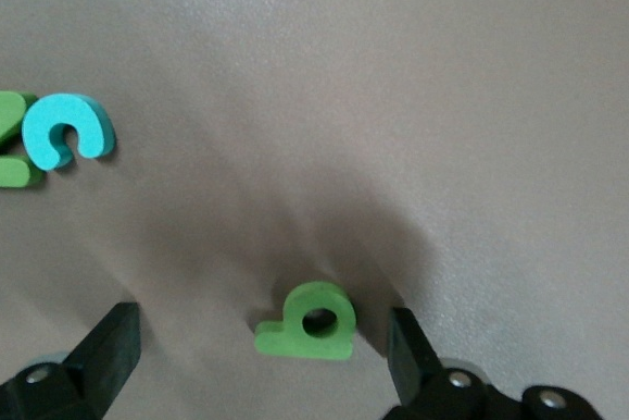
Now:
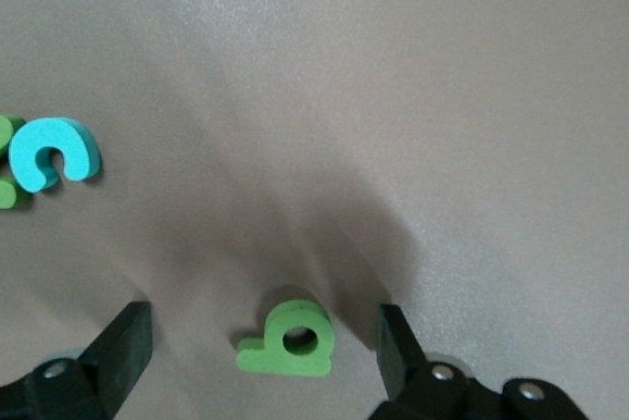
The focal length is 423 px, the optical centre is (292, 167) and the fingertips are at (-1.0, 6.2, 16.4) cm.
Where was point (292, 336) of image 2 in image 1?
[312, 317]
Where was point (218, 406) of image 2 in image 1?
[236, 390]
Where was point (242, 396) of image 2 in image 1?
[261, 380]
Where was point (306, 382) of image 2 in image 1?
[327, 366]
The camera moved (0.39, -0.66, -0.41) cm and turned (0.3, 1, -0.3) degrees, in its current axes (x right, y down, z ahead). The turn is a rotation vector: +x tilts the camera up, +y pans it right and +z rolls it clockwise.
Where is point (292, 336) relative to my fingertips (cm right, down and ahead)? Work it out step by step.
Match in image 1: (312, 317)
Lens distortion: small, but there's too little parallax to triangulate reliably
Depth by eye ≈ 14.8 cm
Right of the camera = (x - centre x) × depth / focal length = (292 - 292) × 14.8 / 423 = 0.0 cm
Down from the camera = (y - centre y) × depth / focal length = (336 - 167) × 14.8 / 423 = 5.9 cm
From the fingertips = (right, down, depth) - fingertips = (0.0, 5.9, 14.8) - (-1.0, 6.2, 16.4) = (1.0, -0.3, -1.6) cm
Would closing now pinch that exact spot? yes
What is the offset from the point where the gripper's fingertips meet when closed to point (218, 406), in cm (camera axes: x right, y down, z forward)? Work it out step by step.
Match in image 1: (236, 390)
Lens distortion: small
Without the rotation = (236, 390) rotated by (-0.3, -1, 0.3) degrees = (227, 393)
Parallax in y = 393 - 406 = -13 px
Pixels from centre = 393 - 167 = 226 px
Depth = (focal length × move down - pixels from centre × move ahead) / parallax = (423 × (-0.66) - 226 × (-0.41)) / (-13) = (-279.18 - (-92.66)) / (-13) = -186.52 / (-13) = 14.3 cm
Right of the camera = (x - centre x) × depth / focal length = (218 - 292) × 14.3 / 423 = -2.5 cm
Down from the camera = (y - centre y) × depth / focal length = (406 - 167) × 14.3 / 423 = 8.1 cm
From the fingertips = (right, down, depth) - fingertips = (-2.5, 8.1, 14.3) - (-1.0, 6.2, 16.4) = (-1.5, 1.9, -2.1) cm
Would closing now pinch that exact spot? maybe
